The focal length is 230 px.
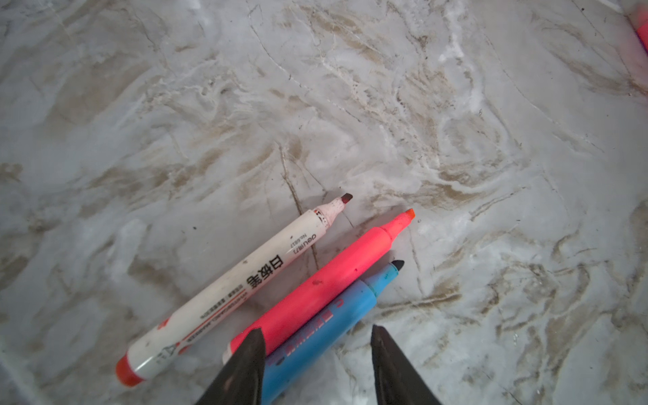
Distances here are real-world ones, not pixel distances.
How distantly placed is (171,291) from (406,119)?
0.175 meters

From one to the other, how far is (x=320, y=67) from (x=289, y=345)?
165 mm

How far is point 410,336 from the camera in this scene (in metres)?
0.128

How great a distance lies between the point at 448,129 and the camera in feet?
0.545

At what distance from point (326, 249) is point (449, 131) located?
121 millimetres

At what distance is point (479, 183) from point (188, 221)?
18.7 centimetres

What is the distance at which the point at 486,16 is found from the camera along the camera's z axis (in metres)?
0.202

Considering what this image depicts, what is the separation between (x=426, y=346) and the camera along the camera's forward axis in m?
0.128

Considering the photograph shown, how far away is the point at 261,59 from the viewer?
0.514ft

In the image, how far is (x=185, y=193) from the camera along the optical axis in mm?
128

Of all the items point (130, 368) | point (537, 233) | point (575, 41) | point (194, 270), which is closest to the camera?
point (130, 368)

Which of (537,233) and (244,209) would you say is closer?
(244,209)

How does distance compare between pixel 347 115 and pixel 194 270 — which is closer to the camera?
pixel 194 270

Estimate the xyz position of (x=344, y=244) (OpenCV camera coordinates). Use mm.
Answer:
(14, 18, 134)

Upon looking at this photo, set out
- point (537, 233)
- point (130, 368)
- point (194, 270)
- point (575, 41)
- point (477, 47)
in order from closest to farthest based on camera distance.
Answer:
point (130, 368)
point (194, 270)
point (537, 233)
point (477, 47)
point (575, 41)

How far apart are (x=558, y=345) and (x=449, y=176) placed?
115 mm

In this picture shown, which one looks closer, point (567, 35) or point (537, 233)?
point (537, 233)

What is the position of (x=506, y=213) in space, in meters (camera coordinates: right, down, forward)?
(0.128, 0.000, 0.156)

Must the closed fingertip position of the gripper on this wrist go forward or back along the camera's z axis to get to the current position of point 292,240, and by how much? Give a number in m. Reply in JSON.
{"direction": "forward", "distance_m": 0.021}

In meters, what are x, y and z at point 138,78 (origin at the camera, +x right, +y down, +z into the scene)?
(-0.112, -0.077, 0.140)

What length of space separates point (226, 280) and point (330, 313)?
5.2cm

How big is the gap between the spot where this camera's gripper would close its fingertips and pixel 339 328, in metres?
0.019

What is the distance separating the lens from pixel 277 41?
0.533 ft

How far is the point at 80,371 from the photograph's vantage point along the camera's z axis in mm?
103

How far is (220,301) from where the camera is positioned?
0.104 meters

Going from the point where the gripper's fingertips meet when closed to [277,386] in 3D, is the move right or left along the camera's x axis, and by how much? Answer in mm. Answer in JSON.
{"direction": "left", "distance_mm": 18}

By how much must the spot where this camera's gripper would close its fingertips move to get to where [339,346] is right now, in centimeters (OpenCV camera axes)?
(1.1, 1.5, 2.7)
